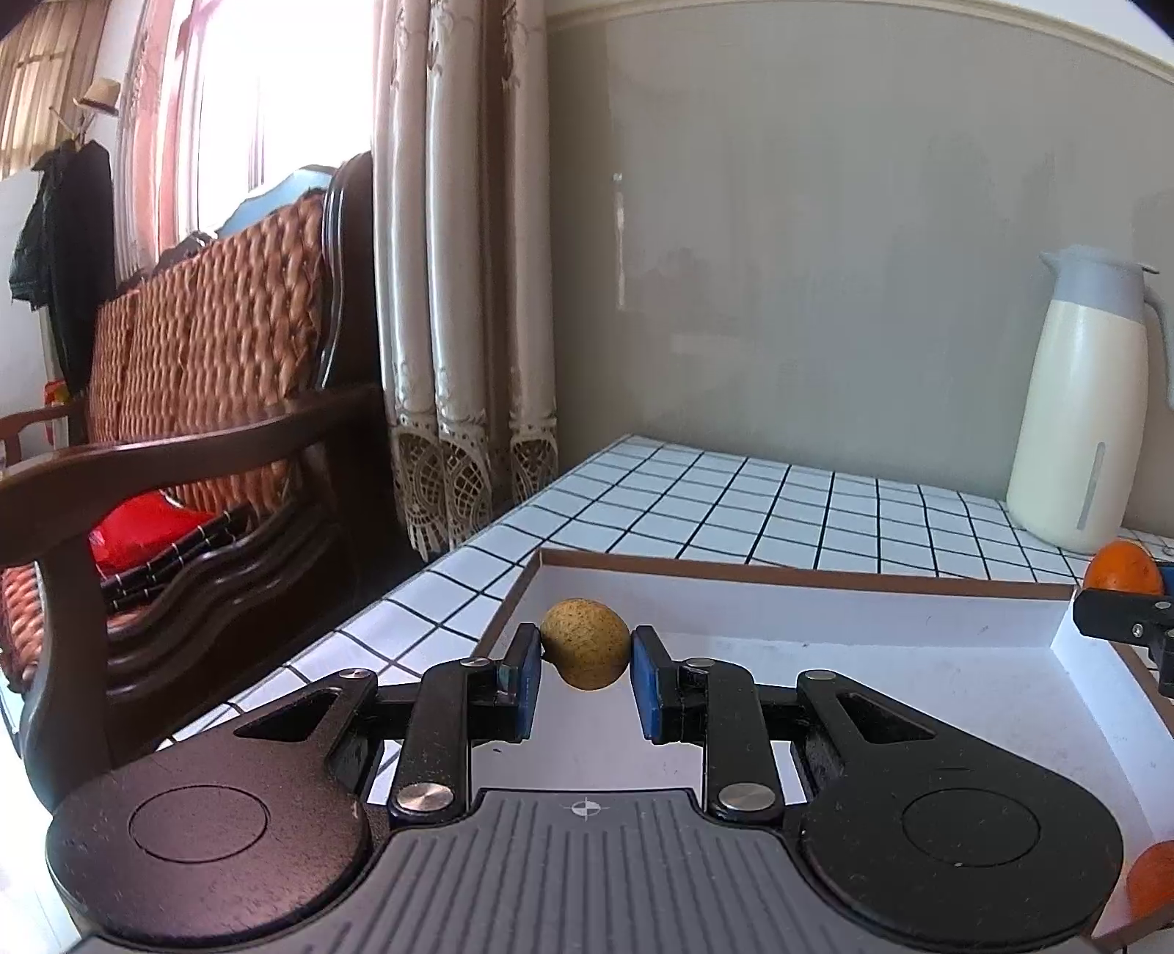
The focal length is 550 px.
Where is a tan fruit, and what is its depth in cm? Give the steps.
Pixel: (585, 643)
Opposite edges: (550, 607), (619, 676)
Apparent size = √((619 - 550)² + (676 - 607)²) = 98 px
True size ≈ 2.7 cm
Distance from the camera = focal length · true size / apparent size = 550 · 2.7 / 98 = 15.2 cm
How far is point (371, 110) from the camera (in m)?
0.51
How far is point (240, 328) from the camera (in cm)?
71.0
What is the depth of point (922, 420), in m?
0.50
